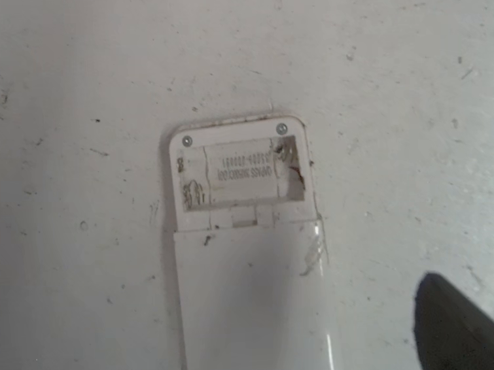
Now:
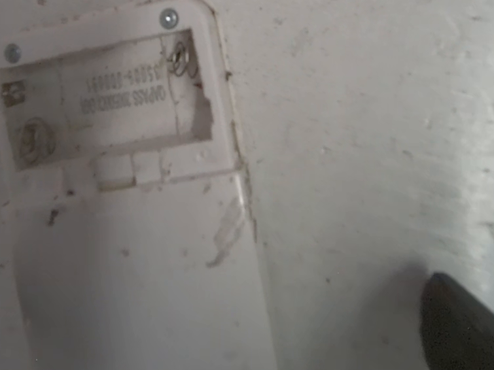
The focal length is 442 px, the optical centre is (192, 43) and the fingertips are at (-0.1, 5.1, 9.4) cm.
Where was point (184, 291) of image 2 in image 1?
[285, 291]
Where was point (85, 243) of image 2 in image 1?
[226, 258]
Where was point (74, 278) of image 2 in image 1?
[213, 282]
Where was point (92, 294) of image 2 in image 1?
[224, 293]
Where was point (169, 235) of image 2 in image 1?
[277, 255]
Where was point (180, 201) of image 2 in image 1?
[285, 235]
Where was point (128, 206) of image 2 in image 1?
[253, 237]
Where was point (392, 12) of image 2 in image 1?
[408, 133]
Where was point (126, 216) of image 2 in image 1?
[251, 242]
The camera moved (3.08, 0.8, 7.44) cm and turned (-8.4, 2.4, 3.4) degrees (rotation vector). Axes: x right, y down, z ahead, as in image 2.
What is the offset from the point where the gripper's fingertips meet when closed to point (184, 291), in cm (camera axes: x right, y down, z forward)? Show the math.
Same point in image 1: (285, 291)
Lens distortion: small
Corrected for the turn = (285, 291) rotated by (8.4, -2.4, -3.4) degrees = (272, 205)
Disparity in x = 272 − 184 = 88 px
Pixels from centre = 272 − 192 = 80 px
Depth = (focal length × move right − pixels from centre × move ahead) / disparity = (442 × 3.08 − 80 × 7.44) / 88 = (1361.36 − 595.2) / 88 = 766.16 / 88 = 8.7 cm
Right of the camera ≈ -0.2 cm
Down from the camera ≈ 4.6 cm
From the fingertips = (right, down, depth) − fingertips = (-0.2, 4.6, 8.7) − (-0.1, 5.1, 9.4) = (-0.1, -0.5, -0.7) cm
Between the fingers? yes
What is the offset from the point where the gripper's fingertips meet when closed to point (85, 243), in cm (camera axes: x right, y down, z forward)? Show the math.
Same point in image 1: (226, 258)
Lens distortion: small
Corrected for the turn = (226, 258) rotated by (8.4, -2.4, -3.4) degrees = (216, 181)
Disparity in x = 216 − 85 = 131 px
Pixels from centre = 216 − 192 = 24 px
Depth = (focal length × move right − pixels from centre × move ahead) / disparity = (442 × 3.08 − 24 × 7.44) / 131 = (1361.36 − 178.56) / 131 = 1182.8 / 131 = 9.0 cm
Right of the camera ≈ -2.2 cm
Down from the camera ≈ 3.8 cm
From the fingertips = (right, down, depth) − fingertips = (-2.2, 3.8, 9.0) − (-0.1, 5.1, 9.4) = (-2.1, -1.3, -0.4) cm
Between the fingers? maybe
